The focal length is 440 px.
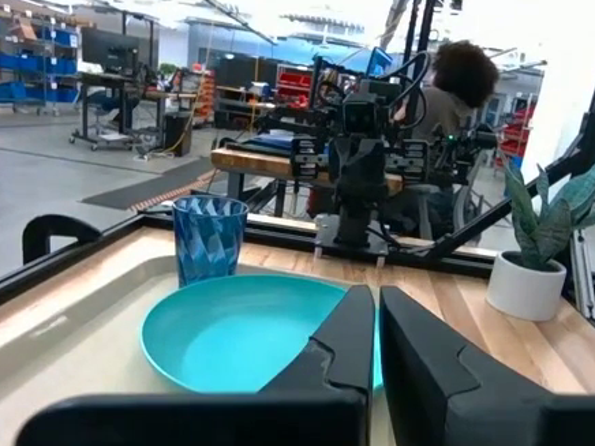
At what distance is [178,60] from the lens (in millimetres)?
5772

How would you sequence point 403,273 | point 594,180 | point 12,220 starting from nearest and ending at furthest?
point 594,180 → point 403,273 → point 12,220

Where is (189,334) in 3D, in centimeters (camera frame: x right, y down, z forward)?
(-10.9, 11.4, 46.3)

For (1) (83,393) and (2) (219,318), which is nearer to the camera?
(1) (83,393)

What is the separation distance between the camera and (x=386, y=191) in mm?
685

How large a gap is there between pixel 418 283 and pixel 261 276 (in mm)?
284

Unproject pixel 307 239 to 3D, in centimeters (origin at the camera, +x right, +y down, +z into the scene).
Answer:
(2.0, 2.9, 78.9)

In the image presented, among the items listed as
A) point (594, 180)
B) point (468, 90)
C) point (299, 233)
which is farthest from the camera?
point (468, 90)

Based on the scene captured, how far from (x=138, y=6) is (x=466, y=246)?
19.433 ft

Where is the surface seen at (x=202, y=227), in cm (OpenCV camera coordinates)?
(-10.8, 0.5, 52.6)

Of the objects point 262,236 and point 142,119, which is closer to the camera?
point 262,236

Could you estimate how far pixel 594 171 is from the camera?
2.004 feet

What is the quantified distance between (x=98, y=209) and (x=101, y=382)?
3.496 metres

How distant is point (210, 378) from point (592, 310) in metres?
0.578

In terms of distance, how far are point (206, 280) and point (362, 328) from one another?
1.580 feet

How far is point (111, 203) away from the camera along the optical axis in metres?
3.816

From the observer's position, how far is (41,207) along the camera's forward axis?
139.22 inches

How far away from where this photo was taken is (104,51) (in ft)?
18.269

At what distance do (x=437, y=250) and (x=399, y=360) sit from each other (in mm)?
707

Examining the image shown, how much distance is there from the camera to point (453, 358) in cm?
6.6

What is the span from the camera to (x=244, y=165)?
1817 mm

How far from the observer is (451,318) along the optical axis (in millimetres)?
572

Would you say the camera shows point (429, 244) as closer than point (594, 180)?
No
